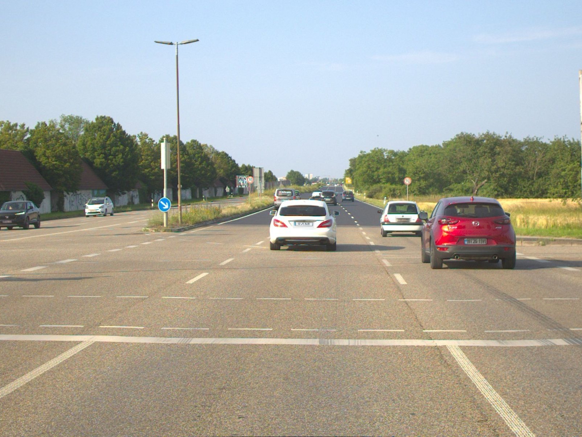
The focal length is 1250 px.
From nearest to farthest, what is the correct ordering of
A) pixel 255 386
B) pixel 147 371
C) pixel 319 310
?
pixel 255 386, pixel 147 371, pixel 319 310

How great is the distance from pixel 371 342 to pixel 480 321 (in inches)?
107

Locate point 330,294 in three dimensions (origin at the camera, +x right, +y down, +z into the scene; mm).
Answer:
(641, 1234, 20285)

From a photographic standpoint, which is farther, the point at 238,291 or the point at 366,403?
the point at 238,291

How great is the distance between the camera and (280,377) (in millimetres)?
10880

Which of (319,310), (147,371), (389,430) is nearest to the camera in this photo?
(389,430)

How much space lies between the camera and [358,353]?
1287 cm

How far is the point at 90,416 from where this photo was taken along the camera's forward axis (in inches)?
353

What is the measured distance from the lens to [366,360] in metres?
12.3

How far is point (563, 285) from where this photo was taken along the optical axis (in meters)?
22.7

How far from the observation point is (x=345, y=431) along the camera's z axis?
8514 millimetres

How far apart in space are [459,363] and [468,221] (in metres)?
13.4

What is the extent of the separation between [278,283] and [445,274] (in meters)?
4.29

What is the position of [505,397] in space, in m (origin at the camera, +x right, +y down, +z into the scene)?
(1.72, 1.42, 9.99)

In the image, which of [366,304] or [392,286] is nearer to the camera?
[366,304]

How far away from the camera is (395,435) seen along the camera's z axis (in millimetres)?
8320

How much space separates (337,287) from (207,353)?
31.8ft

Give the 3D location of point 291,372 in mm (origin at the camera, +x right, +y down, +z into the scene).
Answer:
(3, 1391, 11320)

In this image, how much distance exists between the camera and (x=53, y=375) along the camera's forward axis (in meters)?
10.9

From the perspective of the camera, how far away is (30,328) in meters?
14.8

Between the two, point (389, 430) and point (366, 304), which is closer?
point (389, 430)

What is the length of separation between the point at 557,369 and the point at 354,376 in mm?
1961

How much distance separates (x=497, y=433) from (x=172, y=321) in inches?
313
